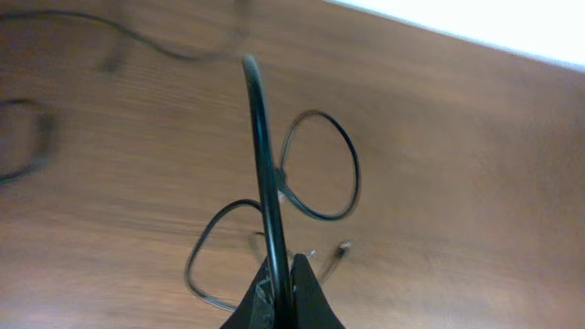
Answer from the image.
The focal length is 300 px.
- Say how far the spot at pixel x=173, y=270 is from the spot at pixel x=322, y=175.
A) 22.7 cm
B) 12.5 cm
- A
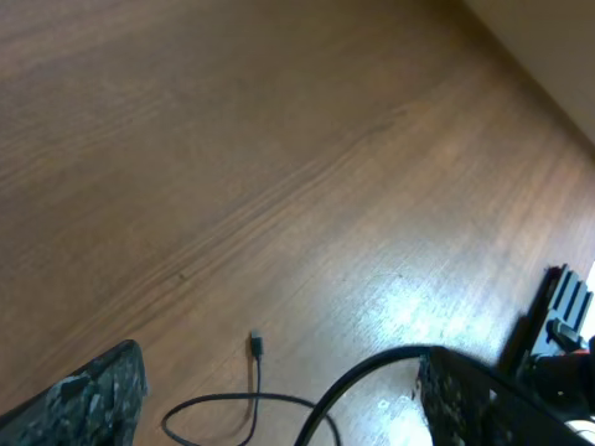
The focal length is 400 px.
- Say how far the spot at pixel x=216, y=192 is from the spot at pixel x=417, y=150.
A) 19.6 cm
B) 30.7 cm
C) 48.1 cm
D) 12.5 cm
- B
